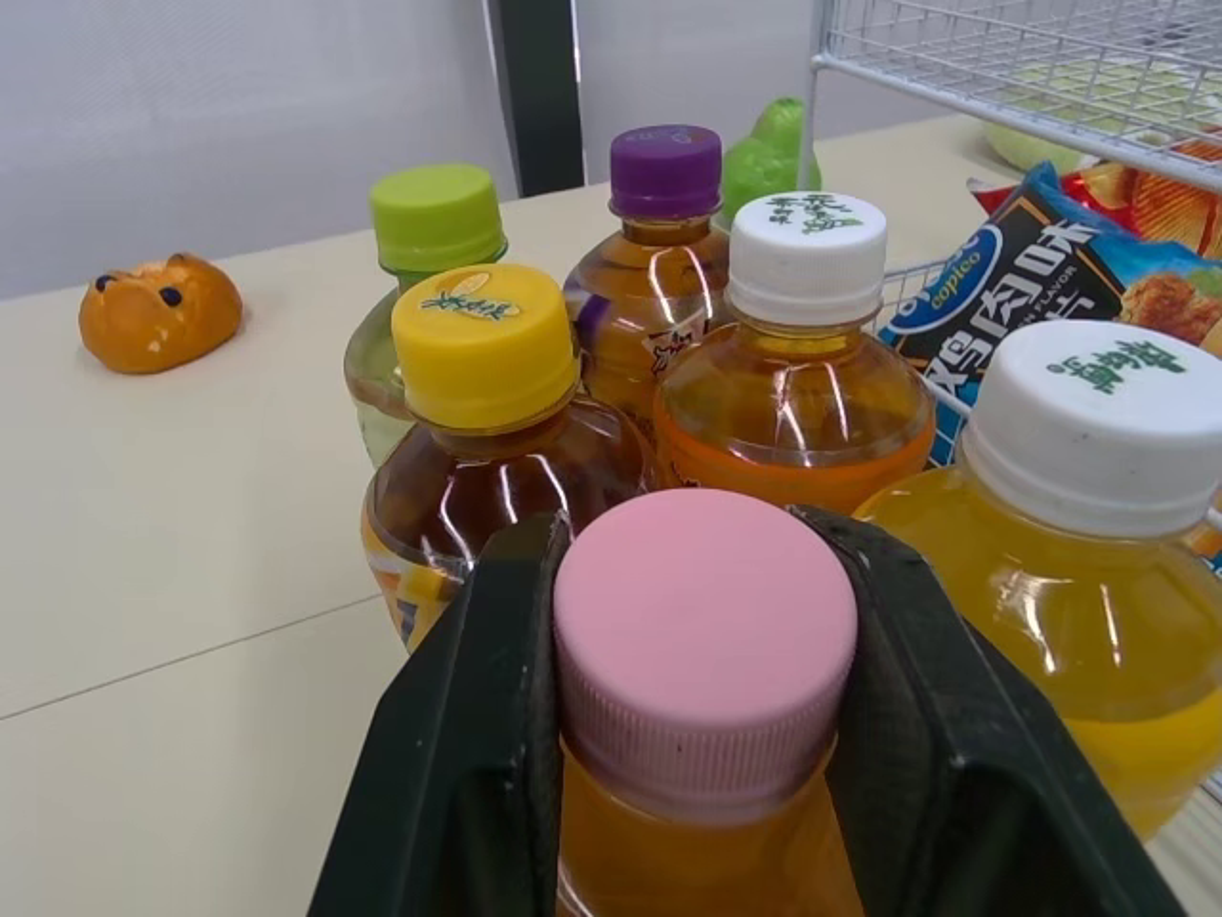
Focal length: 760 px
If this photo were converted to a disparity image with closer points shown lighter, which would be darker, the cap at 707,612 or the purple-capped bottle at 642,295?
the purple-capped bottle
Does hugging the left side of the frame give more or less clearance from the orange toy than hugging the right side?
less
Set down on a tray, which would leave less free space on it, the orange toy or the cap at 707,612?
the orange toy
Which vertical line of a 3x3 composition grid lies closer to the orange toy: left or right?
left
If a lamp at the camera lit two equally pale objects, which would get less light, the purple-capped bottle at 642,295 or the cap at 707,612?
the purple-capped bottle
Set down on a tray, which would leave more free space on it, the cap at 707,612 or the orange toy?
the cap
